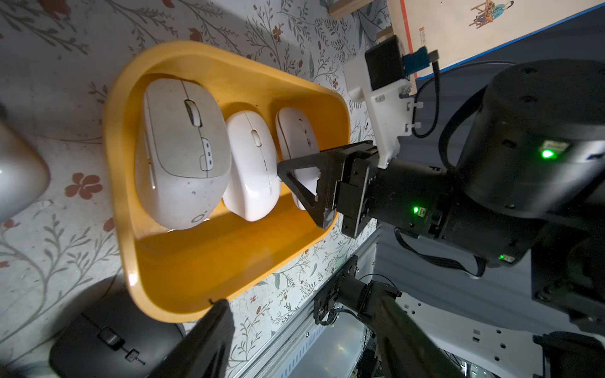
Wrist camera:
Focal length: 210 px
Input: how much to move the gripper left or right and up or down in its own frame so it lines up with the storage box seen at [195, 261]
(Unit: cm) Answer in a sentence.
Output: Move the gripper 8.8 centimetres to the left and 4.3 centimetres down.
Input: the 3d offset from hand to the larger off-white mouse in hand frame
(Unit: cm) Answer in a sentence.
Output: Your fingertips get to the larger off-white mouse if you move the hand 7.6 centimetres to the left, 4.6 centimetres up and 6.7 centimetres forward.
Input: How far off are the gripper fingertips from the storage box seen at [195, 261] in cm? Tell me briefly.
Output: Distance from the fingertips to the storage box: 12.0 centimetres.
